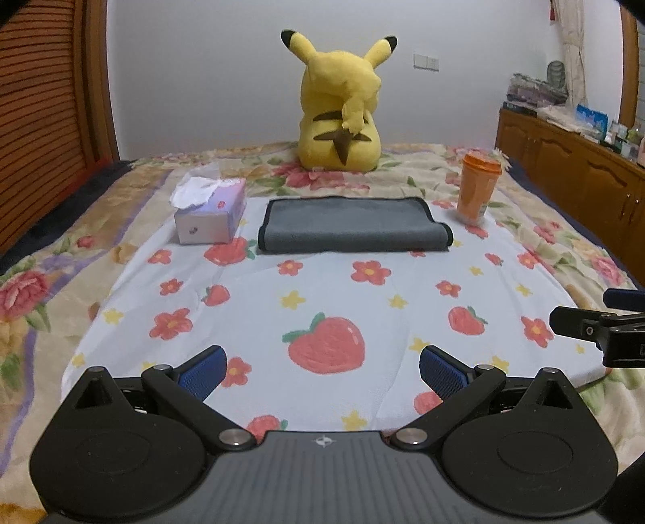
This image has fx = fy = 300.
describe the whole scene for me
The view is of a bedroom, with a floral bed cover and a white strawberry-print sheet spread on the bed. A folded grey cloth lies on the sheet between a tissue box and an orange lidded cup, and a Pikachu plush faces away at the back. A wooden cabinet with assorted items on top stands on the right, and black gripper parts fill the bottom of the frame.

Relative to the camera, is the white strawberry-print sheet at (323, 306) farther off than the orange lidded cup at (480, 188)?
Nope.

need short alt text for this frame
Robot gripper facing a folded cloth on a bed

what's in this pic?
A black gripper reaches over a bed with a folded grey cloth, a tissue box, an orange cup and a Pikachu plush on it.

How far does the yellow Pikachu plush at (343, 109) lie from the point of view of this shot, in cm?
66.8 centimetres.

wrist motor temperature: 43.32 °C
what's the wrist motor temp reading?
The wrist motor temperature reads 43.32 °C.

